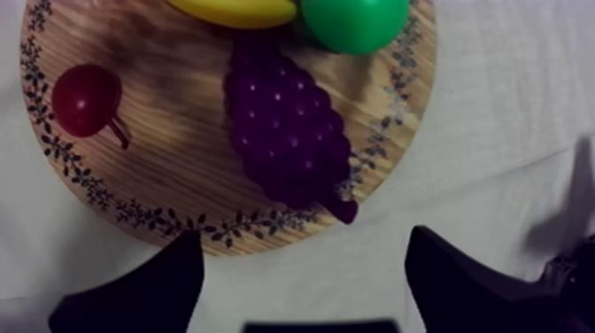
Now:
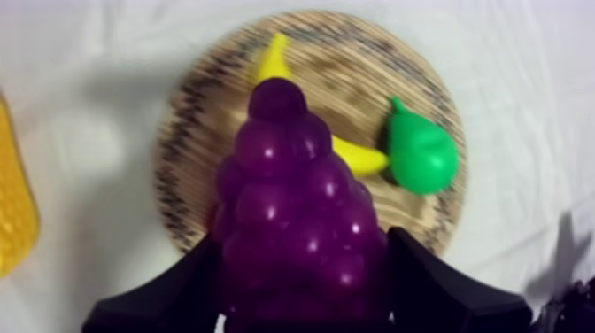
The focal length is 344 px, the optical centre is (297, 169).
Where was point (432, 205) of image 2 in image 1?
[381, 83]
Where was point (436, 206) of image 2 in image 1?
[386, 86]
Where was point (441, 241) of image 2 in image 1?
[395, 140]
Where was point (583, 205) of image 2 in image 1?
out of view
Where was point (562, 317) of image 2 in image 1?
[572, 280]
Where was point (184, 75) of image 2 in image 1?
out of view
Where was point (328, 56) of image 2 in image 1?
out of view
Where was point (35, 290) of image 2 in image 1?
out of view
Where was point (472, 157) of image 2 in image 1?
[446, 25]
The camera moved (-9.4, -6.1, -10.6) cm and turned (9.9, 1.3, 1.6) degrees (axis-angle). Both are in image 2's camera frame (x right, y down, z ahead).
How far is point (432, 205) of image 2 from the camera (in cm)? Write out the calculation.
Match in image 1: (381, 83)
Lens distortion: too large to triangulate
Estimated depth ≈ 35.3 cm
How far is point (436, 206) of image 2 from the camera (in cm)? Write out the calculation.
Match in image 1: (386, 86)
Lens distortion: too large to triangulate
Estimated depth ≈ 35.3 cm
